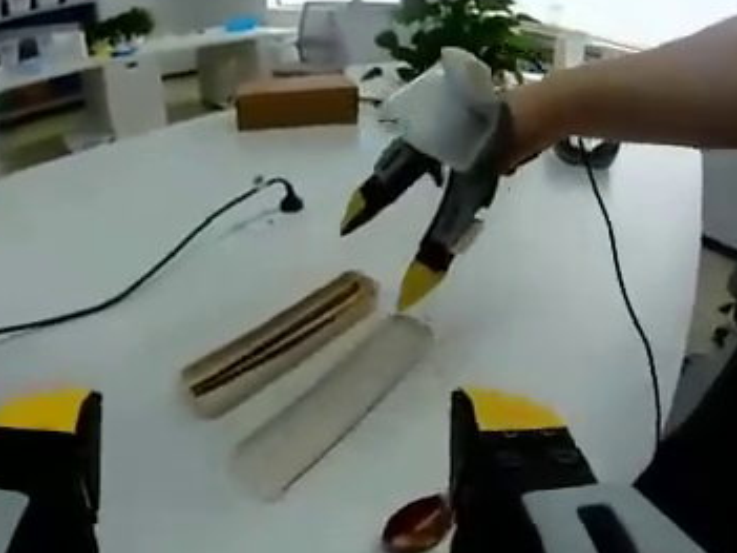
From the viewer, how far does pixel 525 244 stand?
0.62 meters

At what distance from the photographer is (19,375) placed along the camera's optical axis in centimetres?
36.1

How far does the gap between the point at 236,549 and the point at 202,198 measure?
0.58m

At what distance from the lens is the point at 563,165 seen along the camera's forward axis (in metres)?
0.87

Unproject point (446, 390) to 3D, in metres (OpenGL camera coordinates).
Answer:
(0.076, -0.110, -0.414)

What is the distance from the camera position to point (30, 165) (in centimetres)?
253.2

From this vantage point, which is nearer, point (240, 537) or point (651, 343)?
point (240, 537)

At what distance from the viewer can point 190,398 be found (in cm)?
37.8

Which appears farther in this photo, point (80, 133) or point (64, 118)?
point (64, 118)

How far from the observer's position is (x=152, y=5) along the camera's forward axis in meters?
4.11

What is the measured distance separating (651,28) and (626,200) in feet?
5.80

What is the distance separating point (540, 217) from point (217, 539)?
62.6cm

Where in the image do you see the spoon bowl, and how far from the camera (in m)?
(418, 526), 0.288 m

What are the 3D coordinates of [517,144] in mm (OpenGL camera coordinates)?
(117, 95, -317)

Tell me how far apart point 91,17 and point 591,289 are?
5383mm

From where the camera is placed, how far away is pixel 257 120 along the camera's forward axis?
3.227 ft

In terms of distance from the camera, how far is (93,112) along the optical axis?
2737mm

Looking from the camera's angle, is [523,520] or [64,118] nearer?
[523,520]
